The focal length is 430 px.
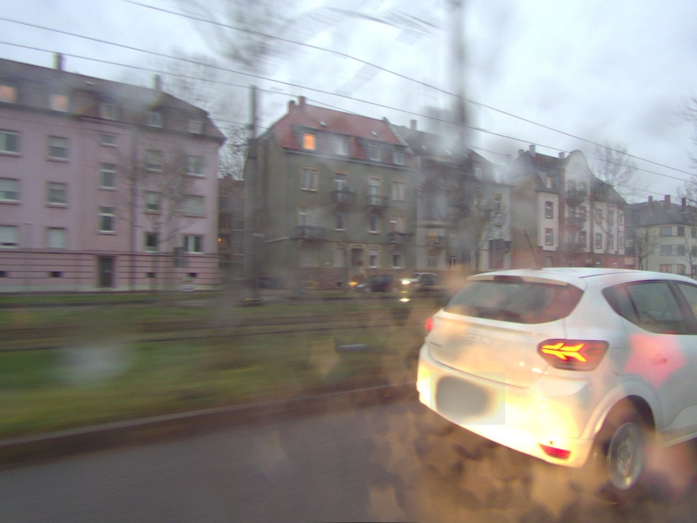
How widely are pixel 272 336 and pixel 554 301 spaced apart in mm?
5934

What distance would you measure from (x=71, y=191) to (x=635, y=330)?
36577 millimetres

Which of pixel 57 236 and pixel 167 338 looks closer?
pixel 167 338

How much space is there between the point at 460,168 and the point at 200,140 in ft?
12.2

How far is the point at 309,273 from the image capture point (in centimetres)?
4000

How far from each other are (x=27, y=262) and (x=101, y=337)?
28778 millimetres

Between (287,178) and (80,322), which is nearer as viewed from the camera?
(80,322)

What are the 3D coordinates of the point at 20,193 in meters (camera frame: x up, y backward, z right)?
(4.46, -30.53, -22.30)

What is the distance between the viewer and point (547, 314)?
2.60 metres

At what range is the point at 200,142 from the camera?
5207 mm

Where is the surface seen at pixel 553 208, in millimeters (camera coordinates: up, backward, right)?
(6848, -56166, 27492)

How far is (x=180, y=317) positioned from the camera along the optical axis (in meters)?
10.8

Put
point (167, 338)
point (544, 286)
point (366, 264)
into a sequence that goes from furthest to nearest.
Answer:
1. point (366, 264)
2. point (167, 338)
3. point (544, 286)

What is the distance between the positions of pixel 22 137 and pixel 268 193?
19.2 m

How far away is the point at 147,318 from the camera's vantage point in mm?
10910

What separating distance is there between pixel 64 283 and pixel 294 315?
89.1 ft

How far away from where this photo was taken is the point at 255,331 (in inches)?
325

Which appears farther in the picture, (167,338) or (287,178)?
(287,178)

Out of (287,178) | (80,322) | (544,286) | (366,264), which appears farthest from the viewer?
(366,264)

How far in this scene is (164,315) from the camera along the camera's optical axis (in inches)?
453

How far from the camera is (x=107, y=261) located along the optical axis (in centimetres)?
3291

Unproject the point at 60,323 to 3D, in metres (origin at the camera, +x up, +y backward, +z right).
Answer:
(-1.34, -10.04, -6.47)

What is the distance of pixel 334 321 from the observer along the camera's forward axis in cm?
1010
